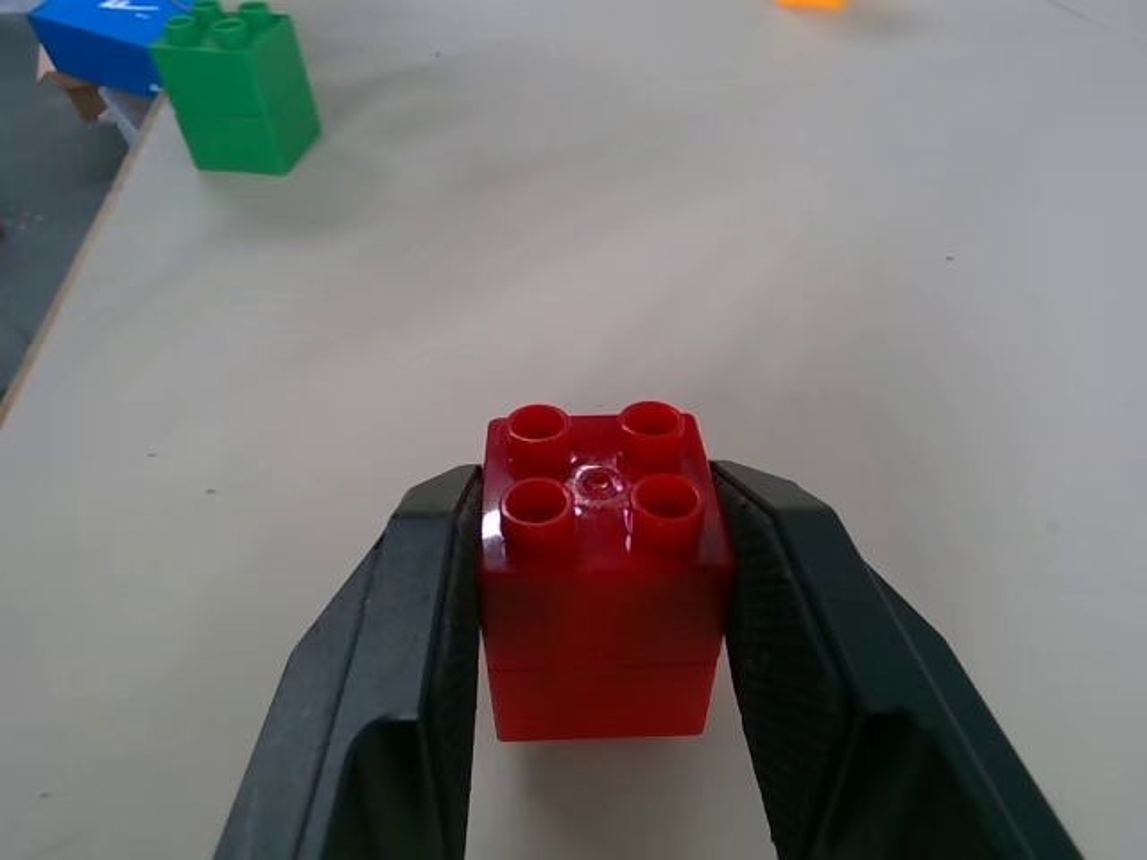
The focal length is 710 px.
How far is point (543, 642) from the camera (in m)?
0.087
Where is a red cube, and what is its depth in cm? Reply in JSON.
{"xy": [599, 572], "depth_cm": 8.0}
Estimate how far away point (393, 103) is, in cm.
26.5
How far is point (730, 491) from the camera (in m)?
0.088
